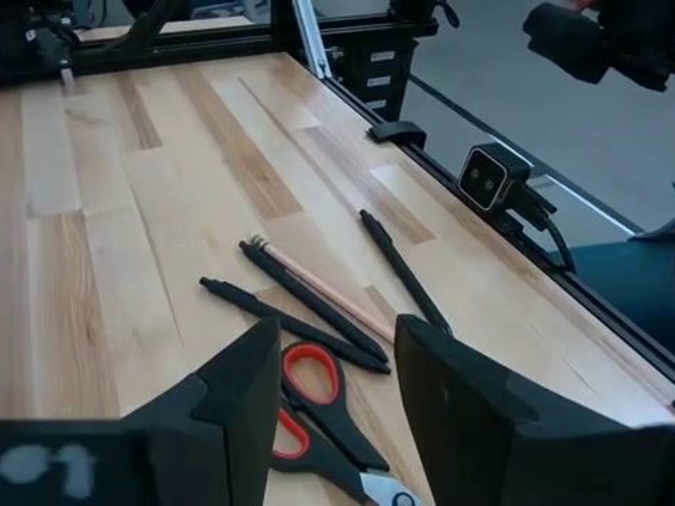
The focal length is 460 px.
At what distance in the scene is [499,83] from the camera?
2.815 metres

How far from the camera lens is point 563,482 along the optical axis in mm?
52

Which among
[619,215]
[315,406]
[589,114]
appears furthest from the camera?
[589,114]

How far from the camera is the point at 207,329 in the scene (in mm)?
295

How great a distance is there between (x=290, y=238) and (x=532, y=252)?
20.0cm

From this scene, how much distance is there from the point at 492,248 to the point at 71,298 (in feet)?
1.071

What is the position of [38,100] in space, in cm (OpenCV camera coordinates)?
(-35.3, -18.1, 50.9)

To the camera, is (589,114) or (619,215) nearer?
(619,215)

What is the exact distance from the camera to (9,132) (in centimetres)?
45.1

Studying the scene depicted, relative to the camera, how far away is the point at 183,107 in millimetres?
525

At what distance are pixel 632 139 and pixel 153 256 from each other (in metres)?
2.681

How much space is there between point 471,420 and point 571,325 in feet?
0.977

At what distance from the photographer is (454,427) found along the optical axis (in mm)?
77

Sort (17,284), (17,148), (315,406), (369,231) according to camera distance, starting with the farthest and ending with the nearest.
(17,148) → (369,231) → (17,284) → (315,406)

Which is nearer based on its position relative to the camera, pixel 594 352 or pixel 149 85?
pixel 594 352

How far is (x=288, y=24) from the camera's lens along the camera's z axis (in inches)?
26.30

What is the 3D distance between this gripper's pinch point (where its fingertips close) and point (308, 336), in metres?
0.188

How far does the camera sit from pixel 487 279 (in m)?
0.359

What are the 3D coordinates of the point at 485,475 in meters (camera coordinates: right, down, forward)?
(0.022, 0.033, 0.068)

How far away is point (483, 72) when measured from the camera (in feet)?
9.613

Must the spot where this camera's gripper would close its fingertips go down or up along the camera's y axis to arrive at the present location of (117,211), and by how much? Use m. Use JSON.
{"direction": "up", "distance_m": 0.056}

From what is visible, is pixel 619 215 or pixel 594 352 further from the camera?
pixel 619 215

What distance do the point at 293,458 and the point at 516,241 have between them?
0.267m

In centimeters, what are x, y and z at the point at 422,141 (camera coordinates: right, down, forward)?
(9.4, -12.5, 52.0)

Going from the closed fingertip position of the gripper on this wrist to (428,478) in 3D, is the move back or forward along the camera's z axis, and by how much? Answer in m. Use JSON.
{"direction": "back", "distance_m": 0.021}

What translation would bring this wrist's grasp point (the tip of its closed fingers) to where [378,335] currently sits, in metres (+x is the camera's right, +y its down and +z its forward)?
(0.026, 0.035, 0.197)

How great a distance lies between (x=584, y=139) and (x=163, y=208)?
2.468m
